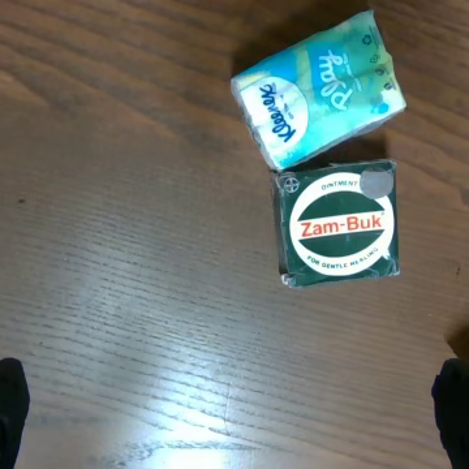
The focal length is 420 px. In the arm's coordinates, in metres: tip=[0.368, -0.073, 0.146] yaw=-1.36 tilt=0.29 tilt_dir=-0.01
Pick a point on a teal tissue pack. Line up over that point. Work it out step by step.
Teal tissue pack: pixel (318, 95)
Spot straight below the gripper: (208, 247)
Gap right in the picture ≈ 0.051 m
Gap up in the picture ≈ 0.081 m
Picture right, in the arm's axes = (cos(yaw), sin(yaw)) = (cos(-1.36), sin(-1.36)) = (0.209, -0.978)
Picture up, in the arm's axes = (-sin(yaw), cos(yaw)) = (0.978, 0.209)
Move = gap right × picture right + gap up × picture up = 0.051 × (0.209, -0.978) + 0.081 × (0.978, 0.209) = (0.090, -0.033) m
Target = tip + move = (0.368, -0.073) + (0.090, -0.033) = (0.458, -0.106) m
Distance to move = √(0.090² + (-0.033)²) = 0.096 m
Lined up before moving (within 0.02 m)? 0.096 ≥ 0.02, so no
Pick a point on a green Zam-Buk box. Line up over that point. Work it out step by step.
Green Zam-Buk box: pixel (335, 210)
Spot straight below the gripper: (208, 247)
Gap right in the picture ≈ 0.066 m
Gap up in the picture ≈ 0.025 m
Picture right, in the arm's axes = (cos(yaw), sin(yaw)) = (cos(-1.36), sin(-1.36)) = (0.209, -0.978)
Picture up, in the arm's axes = (-sin(yaw), cos(yaw)) = (0.978, 0.209)
Move = gap right × picture right + gap up × picture up = 0.066 × (0.209, -0.978) + 0.025 × (0.978, 0.209) = (0.038, -0.059) m
Target = tip + move = (0.368, -0.073) + (0.038, -0.059) = (0.406, -0.132) m
Distance to move = √(0.038² + (-0.059)²) = 0.070 m
Lined up before moving (within 0.02 m)? 0.070 ≥ 0.02, so no
